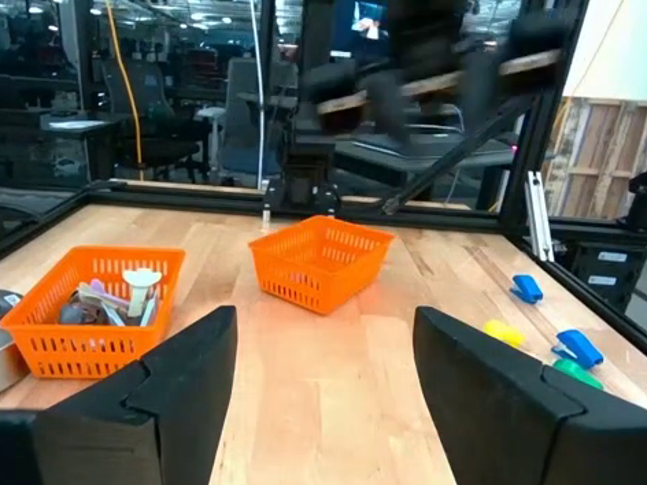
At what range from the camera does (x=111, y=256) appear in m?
0.44

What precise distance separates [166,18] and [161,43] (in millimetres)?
166

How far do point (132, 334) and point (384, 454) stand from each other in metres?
0.20

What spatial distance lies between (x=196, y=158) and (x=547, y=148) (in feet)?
8.43

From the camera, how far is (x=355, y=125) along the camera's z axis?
1.283 feet

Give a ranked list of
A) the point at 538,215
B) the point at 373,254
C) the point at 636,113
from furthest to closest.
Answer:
1. the point at 636,113
2. the point at 538,215
3. the point at 373,254

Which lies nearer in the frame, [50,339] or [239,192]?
[50,339]

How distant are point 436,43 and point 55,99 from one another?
311.6cm

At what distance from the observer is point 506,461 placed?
0.233 feet

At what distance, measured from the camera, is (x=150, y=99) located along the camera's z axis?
2.91 metres

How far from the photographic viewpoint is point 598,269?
0.83 m

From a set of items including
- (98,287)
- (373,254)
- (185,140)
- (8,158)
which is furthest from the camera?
(185,140)

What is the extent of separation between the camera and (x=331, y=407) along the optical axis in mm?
344

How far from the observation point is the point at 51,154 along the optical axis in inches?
97.14

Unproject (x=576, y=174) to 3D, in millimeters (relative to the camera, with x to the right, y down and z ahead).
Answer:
(1879, -506, 3494)

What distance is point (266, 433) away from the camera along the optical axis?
1.022 ft

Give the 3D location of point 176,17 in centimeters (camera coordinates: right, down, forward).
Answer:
(-102.6, -156.6, 300.1)

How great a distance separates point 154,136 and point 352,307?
2.66 meters

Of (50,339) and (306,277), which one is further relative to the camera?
(306,277)

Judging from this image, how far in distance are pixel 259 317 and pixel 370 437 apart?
0.18m

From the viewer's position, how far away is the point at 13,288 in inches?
17.68

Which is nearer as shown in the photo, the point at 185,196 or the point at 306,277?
the point at 306,277

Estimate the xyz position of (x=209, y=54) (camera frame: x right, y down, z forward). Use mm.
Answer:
(-820, -1342, 3105)
